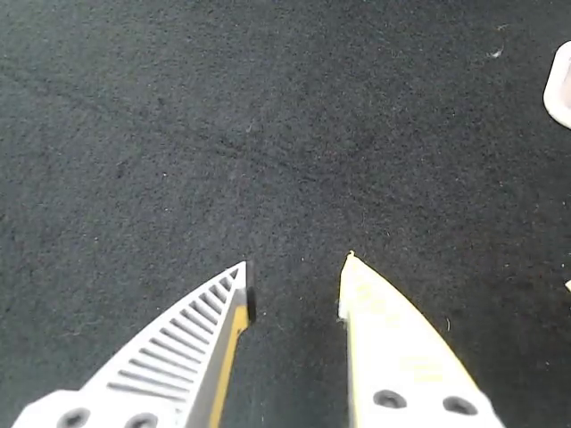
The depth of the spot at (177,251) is 7.3in.
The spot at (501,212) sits 7.8in from the camera.
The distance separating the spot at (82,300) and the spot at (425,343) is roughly 5.7in.
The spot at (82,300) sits 6.9in from the camera.
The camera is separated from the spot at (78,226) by 7.5in.
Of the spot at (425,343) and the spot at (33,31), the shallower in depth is the spot at (425,343).
